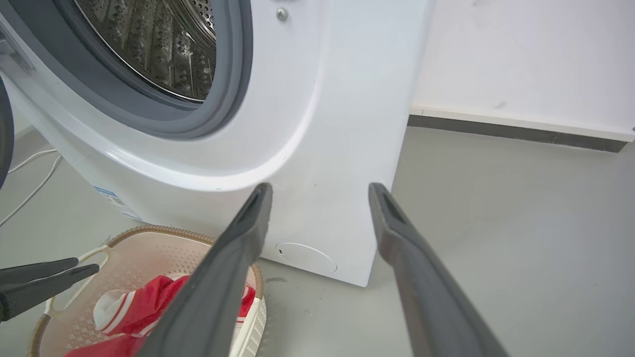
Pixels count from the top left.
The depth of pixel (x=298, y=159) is 0.256 m.
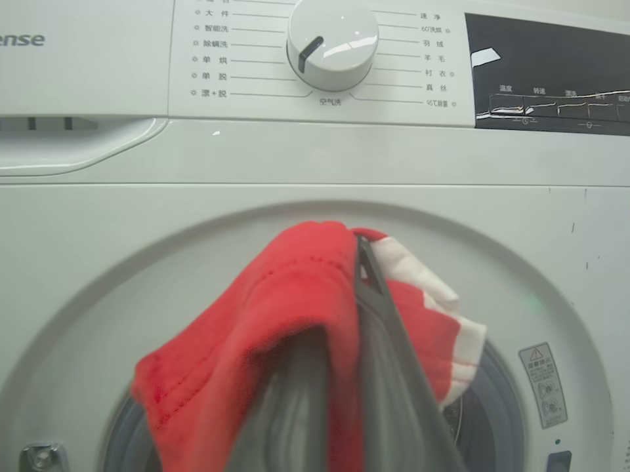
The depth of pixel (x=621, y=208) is 0.217 m.
